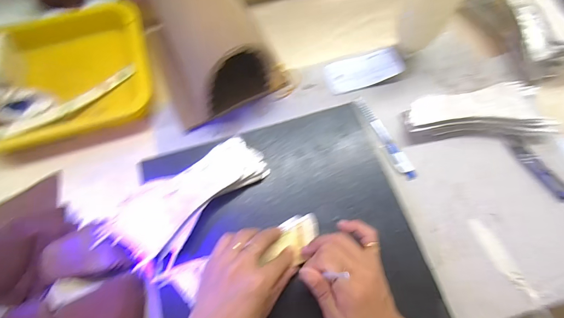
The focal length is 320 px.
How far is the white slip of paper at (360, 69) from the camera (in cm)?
47.3
